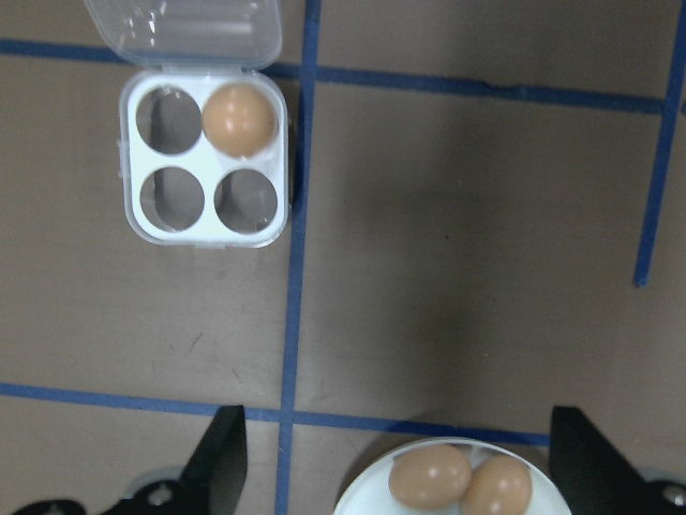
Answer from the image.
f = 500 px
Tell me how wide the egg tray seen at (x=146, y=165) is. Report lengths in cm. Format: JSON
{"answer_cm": 10.2}
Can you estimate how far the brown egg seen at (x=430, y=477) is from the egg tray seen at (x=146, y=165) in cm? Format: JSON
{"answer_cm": 27.2}
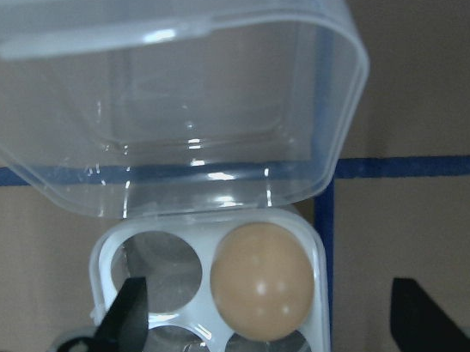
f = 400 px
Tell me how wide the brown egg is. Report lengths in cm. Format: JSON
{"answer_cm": 4.0}
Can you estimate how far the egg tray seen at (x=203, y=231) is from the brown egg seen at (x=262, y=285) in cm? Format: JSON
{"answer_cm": 3.7}
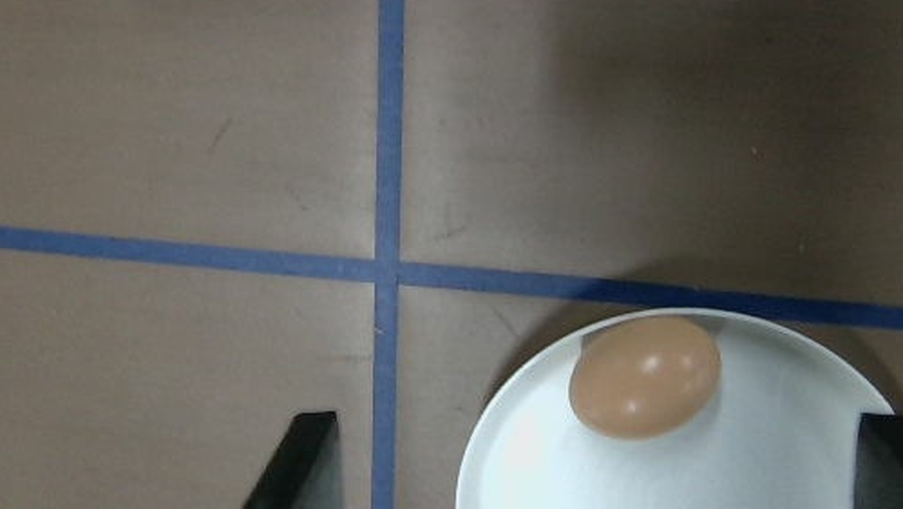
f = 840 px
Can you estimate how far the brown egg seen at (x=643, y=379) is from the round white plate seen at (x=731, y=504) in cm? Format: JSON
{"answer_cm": 8.5}
